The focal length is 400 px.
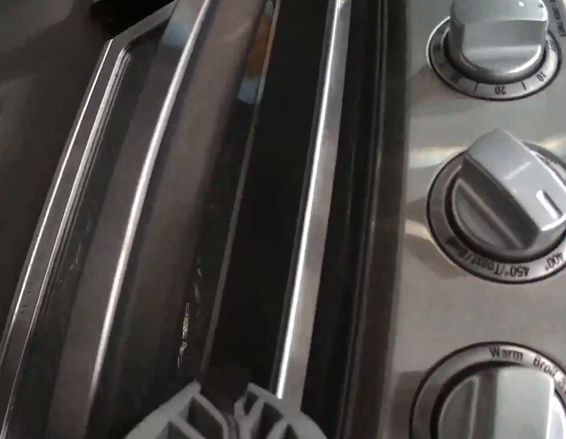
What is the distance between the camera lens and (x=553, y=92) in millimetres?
150

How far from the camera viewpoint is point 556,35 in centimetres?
15.9

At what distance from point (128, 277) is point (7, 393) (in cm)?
17.1

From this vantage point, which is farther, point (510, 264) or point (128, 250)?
point (510, 264)

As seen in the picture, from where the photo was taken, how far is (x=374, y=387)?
0.13m

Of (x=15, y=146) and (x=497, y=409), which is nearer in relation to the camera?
(x=497, y=409)

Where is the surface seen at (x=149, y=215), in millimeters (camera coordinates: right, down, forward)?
(-32, -2, 95)

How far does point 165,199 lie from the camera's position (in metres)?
0.10

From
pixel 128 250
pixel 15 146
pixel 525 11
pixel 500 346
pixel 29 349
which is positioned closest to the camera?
pixel 128 250

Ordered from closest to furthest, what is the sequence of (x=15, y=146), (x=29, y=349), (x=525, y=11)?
(x=525, y=11)
(x=29, y=349)
(x=15, y=146)

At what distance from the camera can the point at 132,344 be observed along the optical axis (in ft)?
0.28

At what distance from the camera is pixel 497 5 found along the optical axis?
0.477ft

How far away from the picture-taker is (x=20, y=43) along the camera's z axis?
0.27 meters

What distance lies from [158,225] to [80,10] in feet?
1.04

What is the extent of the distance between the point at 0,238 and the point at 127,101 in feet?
0.43

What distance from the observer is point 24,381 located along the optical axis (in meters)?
0.19

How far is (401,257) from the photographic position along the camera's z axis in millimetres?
143

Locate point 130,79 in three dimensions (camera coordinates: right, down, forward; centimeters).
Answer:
(-10.3, -10.0, 27.2)

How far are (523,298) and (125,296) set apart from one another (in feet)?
0.39

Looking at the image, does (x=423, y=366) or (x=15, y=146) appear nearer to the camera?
(x=423, y=366)

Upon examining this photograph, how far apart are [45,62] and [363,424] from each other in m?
0.32

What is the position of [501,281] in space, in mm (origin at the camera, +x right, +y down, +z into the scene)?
(69, 18, 128)

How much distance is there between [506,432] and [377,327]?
5.1 cm
